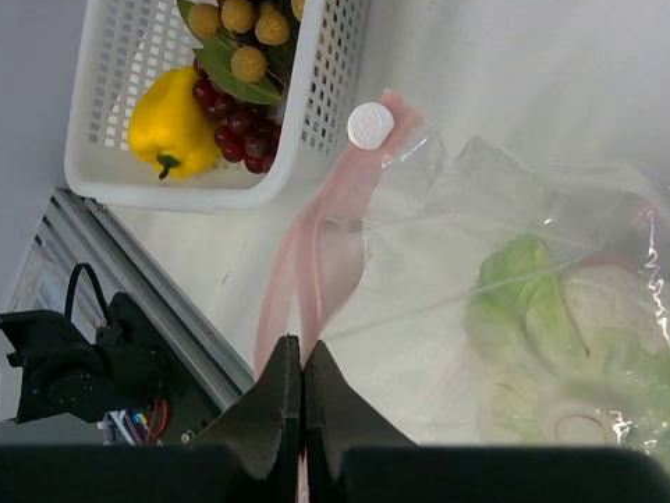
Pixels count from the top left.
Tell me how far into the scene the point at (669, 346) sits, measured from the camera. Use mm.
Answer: 282 millimeters
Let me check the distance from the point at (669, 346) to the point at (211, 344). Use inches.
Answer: 13.8 inches
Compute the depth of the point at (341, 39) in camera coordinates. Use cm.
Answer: 37.9 centimeters
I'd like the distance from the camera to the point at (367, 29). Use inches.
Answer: 16.8 inches
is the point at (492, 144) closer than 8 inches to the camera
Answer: nope
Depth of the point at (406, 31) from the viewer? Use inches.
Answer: 16.0 inches
